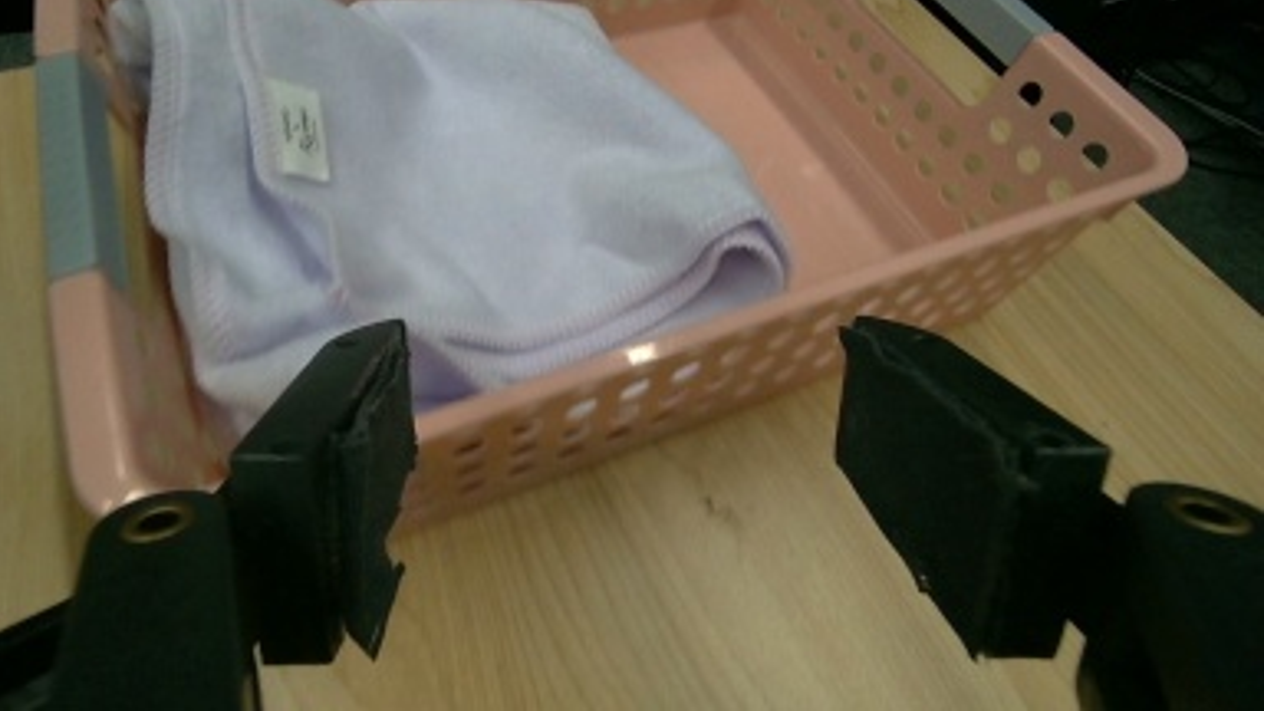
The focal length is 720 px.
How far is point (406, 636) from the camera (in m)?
0.198
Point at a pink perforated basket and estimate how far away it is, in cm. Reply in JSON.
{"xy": [1117, 146], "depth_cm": 21.5}
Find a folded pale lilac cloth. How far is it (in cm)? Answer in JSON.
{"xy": [495, 169], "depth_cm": 24.7}
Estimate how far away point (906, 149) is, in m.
0.287
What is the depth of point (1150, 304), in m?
0.282
